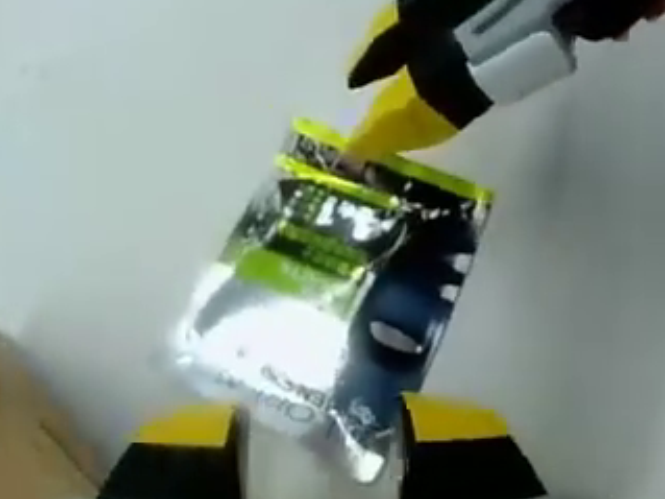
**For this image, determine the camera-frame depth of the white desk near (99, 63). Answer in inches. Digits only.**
12.0

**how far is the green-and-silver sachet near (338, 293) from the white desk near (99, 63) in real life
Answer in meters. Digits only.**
0.276

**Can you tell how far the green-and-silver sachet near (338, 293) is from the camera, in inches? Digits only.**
8.5

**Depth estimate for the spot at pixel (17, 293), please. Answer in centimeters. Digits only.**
22.7

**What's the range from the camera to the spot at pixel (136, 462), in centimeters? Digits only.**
7.7

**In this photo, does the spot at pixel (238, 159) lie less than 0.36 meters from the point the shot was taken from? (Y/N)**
Y

